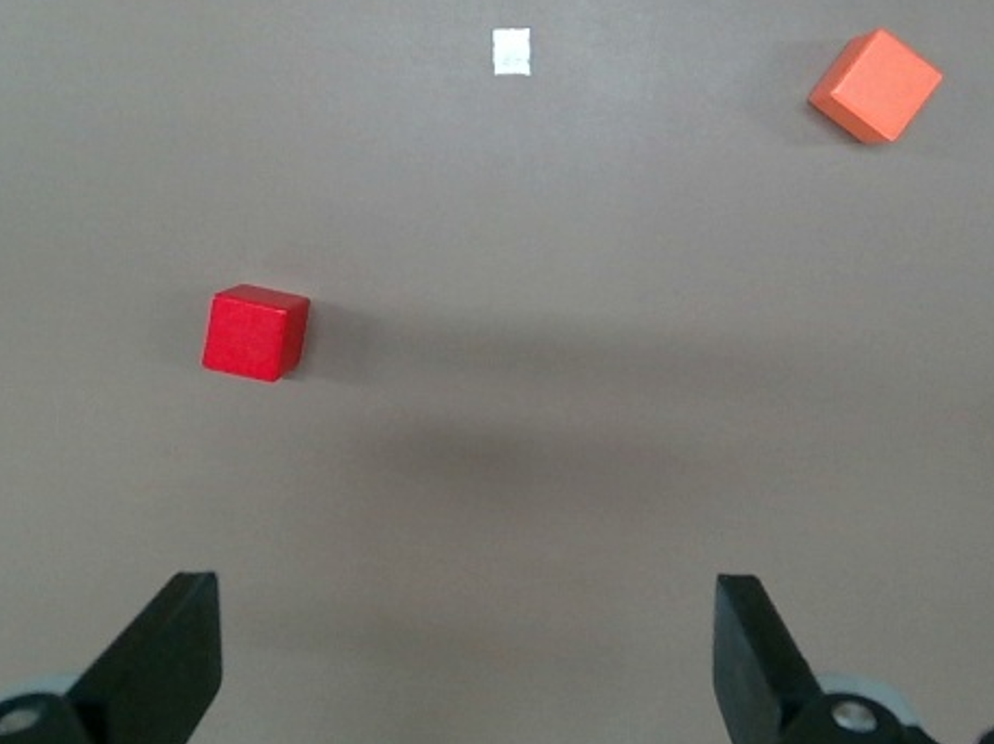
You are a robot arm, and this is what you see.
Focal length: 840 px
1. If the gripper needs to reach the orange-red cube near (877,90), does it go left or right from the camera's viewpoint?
right
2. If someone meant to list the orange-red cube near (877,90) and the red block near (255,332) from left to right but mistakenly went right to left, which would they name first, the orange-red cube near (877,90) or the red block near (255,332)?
the orange-red cube
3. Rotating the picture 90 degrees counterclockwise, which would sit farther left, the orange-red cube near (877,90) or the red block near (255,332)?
the orange-red cube
